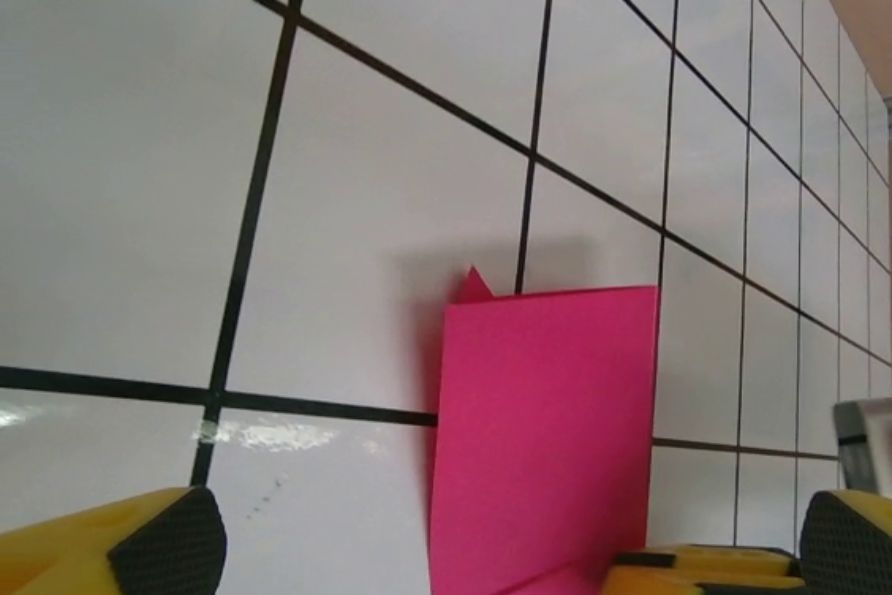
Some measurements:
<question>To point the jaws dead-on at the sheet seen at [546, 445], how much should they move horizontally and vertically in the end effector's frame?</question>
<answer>Right by 1.2 cm, then down by 6.4 cm.</answer>
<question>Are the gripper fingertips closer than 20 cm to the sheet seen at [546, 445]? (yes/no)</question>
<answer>Yes.</answer>
